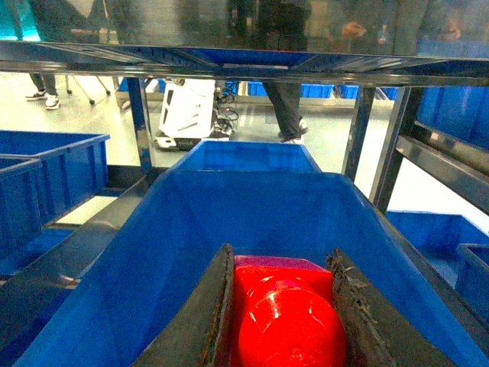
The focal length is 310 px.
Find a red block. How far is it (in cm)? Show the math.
Location: (283, 317)
Endpoints: (232, 311), (335, 311)
Span in the image = 335 - 232 = 103 px
Actual span ≈ 2.5 cm
Distance from the camera = focal length × actual span / span in the image = 310 × 2.5 / 103 = 7.5 cm
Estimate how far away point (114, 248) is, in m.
0.33
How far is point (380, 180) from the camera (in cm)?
91.1
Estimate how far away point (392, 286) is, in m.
0.33
